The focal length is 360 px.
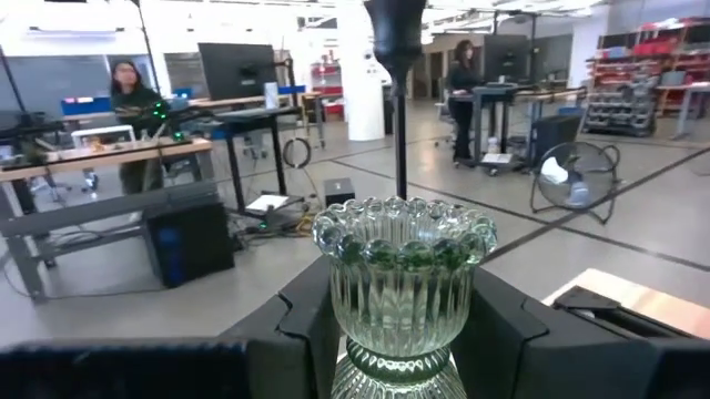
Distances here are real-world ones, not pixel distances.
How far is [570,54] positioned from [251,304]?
540.2 centimetres

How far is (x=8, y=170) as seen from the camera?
1.947 meters

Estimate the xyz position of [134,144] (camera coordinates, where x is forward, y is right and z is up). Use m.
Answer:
(2.454, -1.537, 0.400)

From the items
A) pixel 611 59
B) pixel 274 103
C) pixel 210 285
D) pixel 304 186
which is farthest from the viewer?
pixel 611 59

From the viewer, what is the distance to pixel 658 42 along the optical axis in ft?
14.880

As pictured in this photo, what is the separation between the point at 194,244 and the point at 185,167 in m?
0.864

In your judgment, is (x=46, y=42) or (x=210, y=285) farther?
(x=46, y=42)

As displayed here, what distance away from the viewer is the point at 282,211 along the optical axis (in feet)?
10.617

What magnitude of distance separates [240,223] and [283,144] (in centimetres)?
88.0

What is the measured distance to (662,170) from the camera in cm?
362.1

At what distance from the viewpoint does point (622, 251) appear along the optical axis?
7.509 feet

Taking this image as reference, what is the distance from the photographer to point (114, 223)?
8.327ft

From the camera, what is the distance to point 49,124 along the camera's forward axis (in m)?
2.303

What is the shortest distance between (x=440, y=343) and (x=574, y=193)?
315.7 centimetres

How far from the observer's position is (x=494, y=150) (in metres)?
4.226

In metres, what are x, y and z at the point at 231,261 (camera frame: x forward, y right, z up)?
(2.458, -0.869, -0.400)

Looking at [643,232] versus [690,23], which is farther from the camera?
[690,23]
